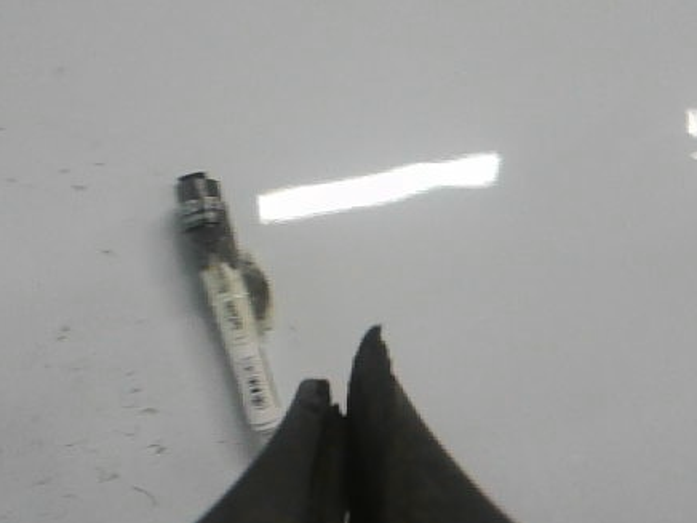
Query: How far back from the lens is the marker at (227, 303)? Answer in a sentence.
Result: Relative to the camera, the marker at (227, 303) sits at a depth of 33.7 centimeters.
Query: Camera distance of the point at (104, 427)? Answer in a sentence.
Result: The range from the camera to the point at (104, 427) is 35.4 centimeters.
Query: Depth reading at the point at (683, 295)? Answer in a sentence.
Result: The camera is separated from the point at (683, 295) by 39.7 centimeters.
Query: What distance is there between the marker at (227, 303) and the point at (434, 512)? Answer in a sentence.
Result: The direct distance between the marker at (227, 303) and the point at (434, 512) works out to 26.4 centimeters.
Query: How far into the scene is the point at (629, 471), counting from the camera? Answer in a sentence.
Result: By my estimate, the point at (629, 471) is 39.0 centimeters from the camera.
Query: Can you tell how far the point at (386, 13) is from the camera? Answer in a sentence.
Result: In this image, the depth of the point at (386, 13) is roughly 36.6 centimeters.
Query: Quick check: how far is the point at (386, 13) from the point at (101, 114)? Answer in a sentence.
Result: The straight-line distance between the point at (386, 13) and the point at (101, 114) is 13.7 centimeters.
